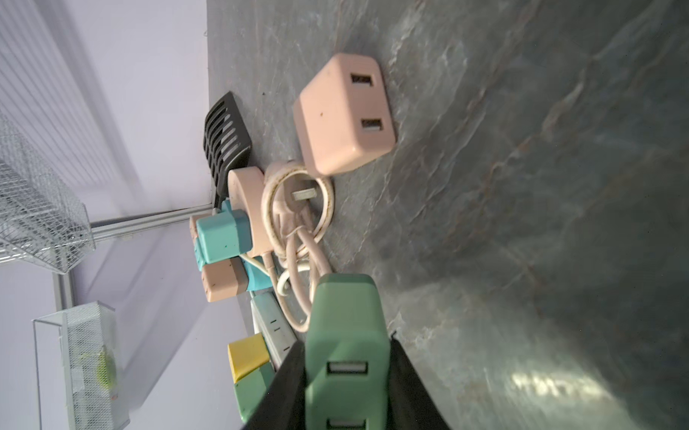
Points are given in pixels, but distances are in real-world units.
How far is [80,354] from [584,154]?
816mm

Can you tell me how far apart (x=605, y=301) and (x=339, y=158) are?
0.311 ft

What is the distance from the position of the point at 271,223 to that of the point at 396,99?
0.097 m

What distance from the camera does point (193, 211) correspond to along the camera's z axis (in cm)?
81.1

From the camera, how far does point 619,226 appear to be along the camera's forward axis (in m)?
0.065

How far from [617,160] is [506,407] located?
0.296 feet

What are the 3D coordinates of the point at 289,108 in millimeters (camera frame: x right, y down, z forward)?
(-44, -78, 199)

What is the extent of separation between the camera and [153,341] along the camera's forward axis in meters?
0.692

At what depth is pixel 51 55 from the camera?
0.332 metres

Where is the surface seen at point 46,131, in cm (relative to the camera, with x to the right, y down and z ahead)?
(-50.7, -13.2, 42.2)

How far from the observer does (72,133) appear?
0.442 m

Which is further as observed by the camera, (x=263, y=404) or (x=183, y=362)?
(x=183, y=362)

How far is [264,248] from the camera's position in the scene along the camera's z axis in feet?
0.833

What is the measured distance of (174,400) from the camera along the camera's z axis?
26.36 inches

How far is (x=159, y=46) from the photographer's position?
0.364 metres

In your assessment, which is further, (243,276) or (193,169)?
(193,169)

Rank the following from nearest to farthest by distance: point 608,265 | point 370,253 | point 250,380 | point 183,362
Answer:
1. point 608,265
2. point 370,253
3. point 250,380
4. point 183,362

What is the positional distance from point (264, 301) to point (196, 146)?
420 millimetres

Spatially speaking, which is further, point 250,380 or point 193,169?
point 193,169

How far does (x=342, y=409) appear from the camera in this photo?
76 millimetres

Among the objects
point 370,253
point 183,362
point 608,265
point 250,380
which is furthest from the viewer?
point 183,362

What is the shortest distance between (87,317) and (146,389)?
0.250 meters

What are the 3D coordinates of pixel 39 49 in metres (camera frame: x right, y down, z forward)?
(-0.396, -0.201, 0.322)
